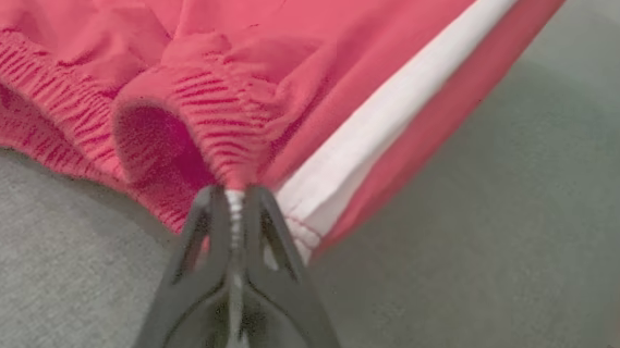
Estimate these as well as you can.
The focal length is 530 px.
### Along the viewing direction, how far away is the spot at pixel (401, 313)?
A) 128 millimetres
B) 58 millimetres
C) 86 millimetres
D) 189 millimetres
D)

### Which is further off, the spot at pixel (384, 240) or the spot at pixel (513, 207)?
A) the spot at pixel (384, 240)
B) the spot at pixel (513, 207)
B)

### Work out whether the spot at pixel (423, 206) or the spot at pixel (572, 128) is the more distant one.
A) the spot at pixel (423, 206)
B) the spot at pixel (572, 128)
B)

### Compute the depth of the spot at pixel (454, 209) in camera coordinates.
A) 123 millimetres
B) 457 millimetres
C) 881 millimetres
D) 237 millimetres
D)

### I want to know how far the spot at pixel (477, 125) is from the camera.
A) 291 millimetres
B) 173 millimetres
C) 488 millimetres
A)

